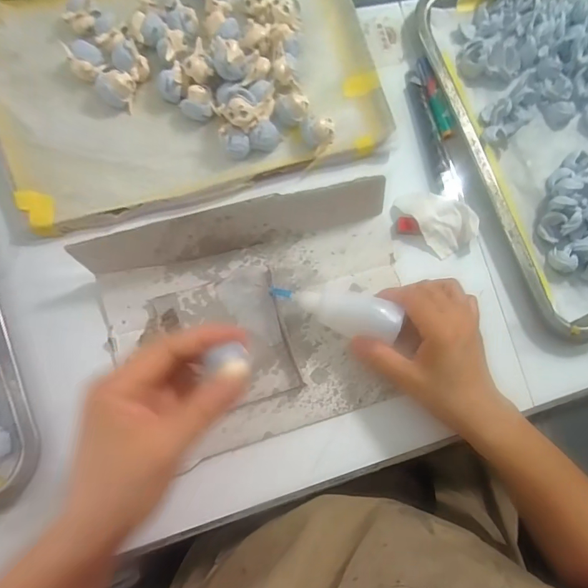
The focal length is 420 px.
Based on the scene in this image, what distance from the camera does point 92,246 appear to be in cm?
33.1

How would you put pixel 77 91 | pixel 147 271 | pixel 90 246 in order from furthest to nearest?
pixel 77 91, pixel 147 271, pixel 90 246

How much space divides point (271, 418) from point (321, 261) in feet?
0.448

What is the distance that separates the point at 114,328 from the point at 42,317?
2.26 inches

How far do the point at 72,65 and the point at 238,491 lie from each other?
36.2 centimetres

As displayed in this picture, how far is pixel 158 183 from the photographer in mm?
381

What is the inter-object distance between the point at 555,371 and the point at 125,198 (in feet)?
1.286

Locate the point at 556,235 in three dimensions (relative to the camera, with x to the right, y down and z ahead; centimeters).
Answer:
(23.8, -5.3, 35.0)

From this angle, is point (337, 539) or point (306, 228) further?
point (306, 228)

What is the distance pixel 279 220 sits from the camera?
34.9 centimetres

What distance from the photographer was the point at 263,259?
364mm

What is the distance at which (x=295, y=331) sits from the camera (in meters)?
0.350

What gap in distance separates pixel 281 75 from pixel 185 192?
125mm

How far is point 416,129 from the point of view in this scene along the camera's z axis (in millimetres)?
388

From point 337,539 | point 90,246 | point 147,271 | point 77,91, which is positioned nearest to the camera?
point 337,539

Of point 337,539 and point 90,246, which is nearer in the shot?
point 337,539

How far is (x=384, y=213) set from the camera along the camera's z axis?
1.215 feet

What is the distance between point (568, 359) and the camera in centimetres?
33.6

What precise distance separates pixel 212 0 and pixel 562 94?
0.322m

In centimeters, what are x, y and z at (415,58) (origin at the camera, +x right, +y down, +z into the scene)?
(11.7, -21.7, 40.2)

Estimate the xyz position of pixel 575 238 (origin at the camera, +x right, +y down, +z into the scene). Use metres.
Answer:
(0.253, -0.050, 0.344)

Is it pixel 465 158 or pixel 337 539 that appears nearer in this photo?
pixel 337 539

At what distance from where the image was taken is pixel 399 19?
0.412 metres
